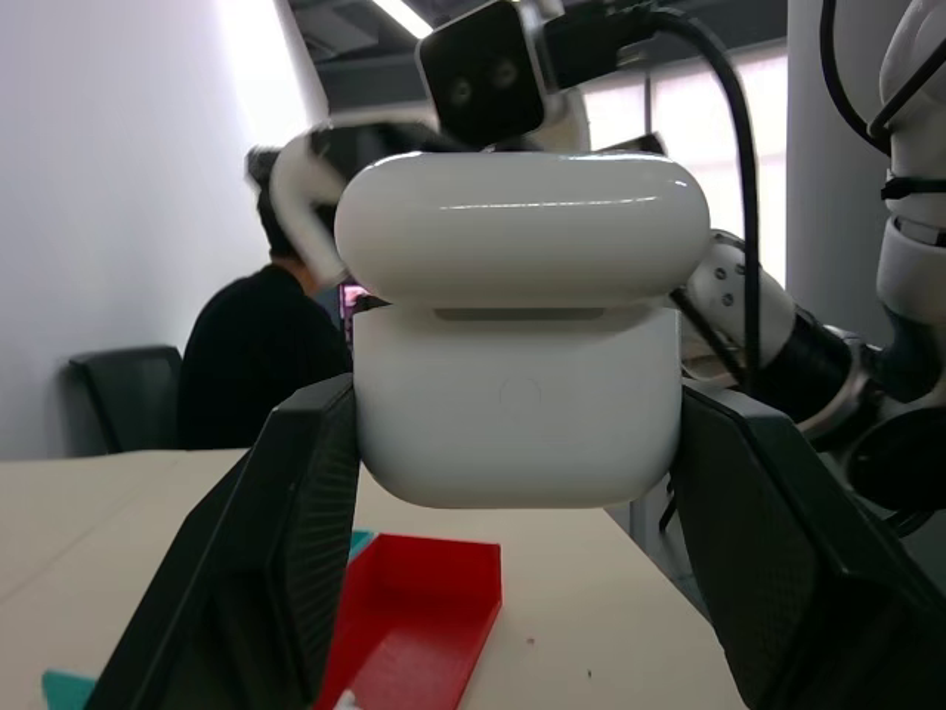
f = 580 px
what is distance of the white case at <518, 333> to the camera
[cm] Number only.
8.6
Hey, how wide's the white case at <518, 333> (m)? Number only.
0.051
